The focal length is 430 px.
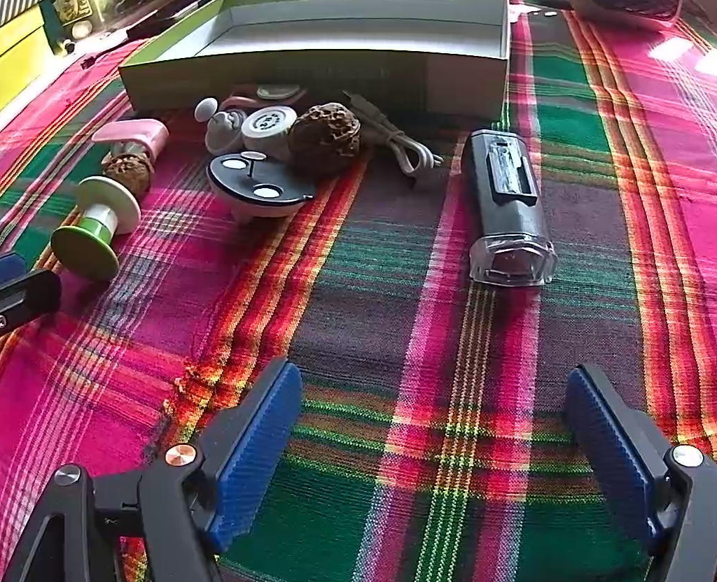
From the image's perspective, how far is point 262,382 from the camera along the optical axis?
10.6cm

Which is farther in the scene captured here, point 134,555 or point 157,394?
point 157,394

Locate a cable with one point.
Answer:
[395, 142]

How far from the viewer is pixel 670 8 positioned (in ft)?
0.810

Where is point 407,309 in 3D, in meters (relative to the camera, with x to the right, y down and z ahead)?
(0.016, 0.006, 0.139)

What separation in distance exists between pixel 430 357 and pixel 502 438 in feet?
0.108

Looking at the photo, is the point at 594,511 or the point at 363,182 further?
the point at 363,182

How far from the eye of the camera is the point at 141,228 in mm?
180

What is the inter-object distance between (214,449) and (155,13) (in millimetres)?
534

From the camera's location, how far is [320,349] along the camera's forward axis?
134 mm

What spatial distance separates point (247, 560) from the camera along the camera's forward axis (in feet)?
0.321

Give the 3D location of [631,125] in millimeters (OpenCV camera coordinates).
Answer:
(146, -90, 187)

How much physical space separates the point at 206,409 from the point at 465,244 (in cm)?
10.6

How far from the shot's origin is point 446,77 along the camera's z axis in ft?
0.601

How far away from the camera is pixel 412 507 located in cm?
10.2

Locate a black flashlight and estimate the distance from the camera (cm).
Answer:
(507, 208), 13.1 cm

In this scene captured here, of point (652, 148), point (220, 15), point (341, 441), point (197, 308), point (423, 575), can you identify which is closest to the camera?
point (423, 575)

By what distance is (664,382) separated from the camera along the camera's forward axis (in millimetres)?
109

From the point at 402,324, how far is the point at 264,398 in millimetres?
53
